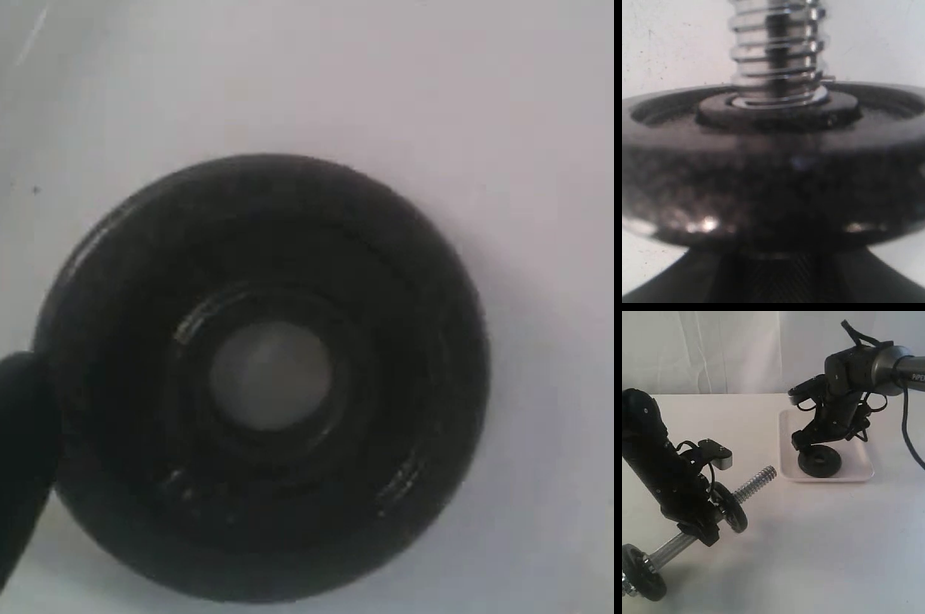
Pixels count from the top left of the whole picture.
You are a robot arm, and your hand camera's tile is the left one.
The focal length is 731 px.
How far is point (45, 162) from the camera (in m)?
0.147
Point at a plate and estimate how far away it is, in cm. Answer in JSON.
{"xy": [265, 382], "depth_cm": 14.9}
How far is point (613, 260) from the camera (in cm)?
16.8
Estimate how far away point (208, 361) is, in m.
0.144
